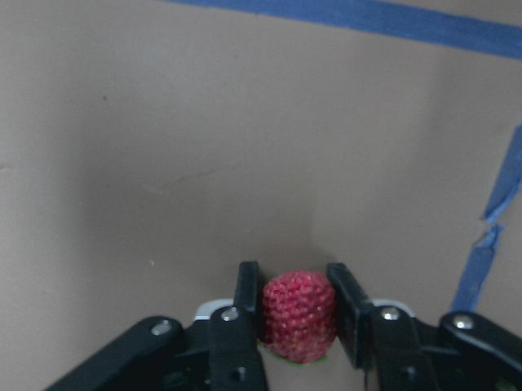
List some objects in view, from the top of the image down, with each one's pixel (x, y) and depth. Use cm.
1. blue tape: [404, 21], 12.5 cm
2. blue tape: [481, 257], 14.8 cm

